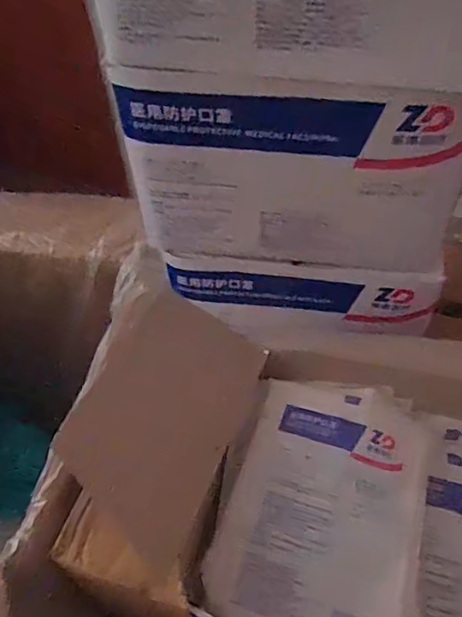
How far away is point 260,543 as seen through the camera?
36.5 centimetres

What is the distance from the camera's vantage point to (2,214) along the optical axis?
864 mm

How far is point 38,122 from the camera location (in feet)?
4.300

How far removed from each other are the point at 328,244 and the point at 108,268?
1.250ft

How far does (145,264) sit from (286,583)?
44.2 centimetres

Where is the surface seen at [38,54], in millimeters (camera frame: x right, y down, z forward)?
(-442, -585, 1236)

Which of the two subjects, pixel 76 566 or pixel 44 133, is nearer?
pixel 76 566

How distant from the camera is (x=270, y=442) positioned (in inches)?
15.66

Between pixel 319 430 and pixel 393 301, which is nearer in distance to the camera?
pixel 319 430

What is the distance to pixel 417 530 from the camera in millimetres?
365

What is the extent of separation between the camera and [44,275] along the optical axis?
2.553 ft

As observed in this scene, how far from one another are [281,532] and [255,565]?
0.028 metres

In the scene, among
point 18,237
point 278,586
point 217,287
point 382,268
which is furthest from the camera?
point 18,237

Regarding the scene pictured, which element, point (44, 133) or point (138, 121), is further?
point (44, 133)

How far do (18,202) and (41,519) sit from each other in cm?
57.8

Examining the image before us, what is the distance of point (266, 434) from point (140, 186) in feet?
0.750

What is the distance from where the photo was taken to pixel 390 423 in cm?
40.6

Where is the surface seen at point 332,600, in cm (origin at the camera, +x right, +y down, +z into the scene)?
(6.5, 18.8, 34.1)

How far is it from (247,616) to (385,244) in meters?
0.305

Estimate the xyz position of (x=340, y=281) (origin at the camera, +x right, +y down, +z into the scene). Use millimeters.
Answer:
(101, -25, 489)

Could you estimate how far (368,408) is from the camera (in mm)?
404

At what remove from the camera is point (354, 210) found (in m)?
0.445

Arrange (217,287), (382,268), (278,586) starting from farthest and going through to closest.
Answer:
(217,287) → (382,268) → (278,586)
